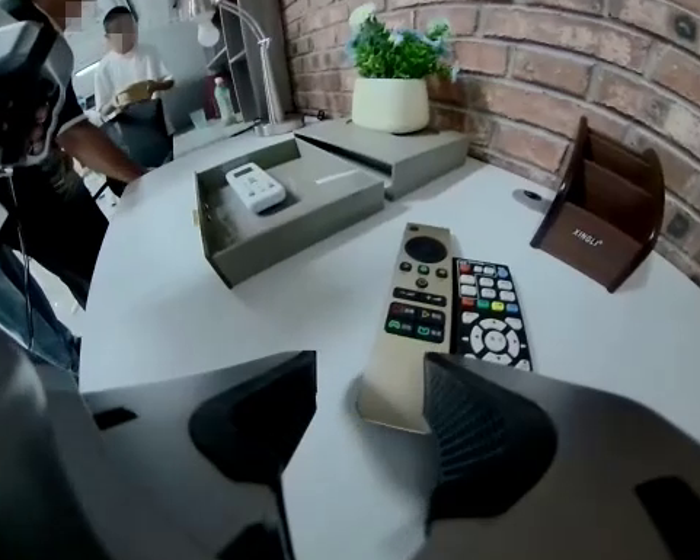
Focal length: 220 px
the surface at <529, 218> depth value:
21.1 cm
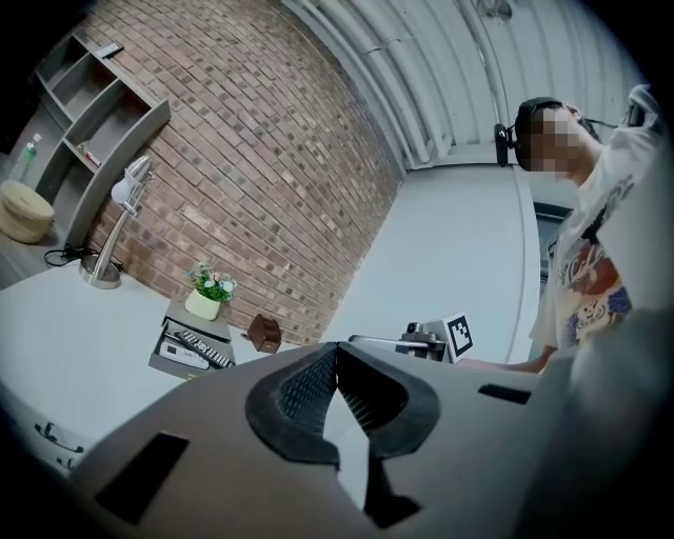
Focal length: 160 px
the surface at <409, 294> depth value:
95.2 cm
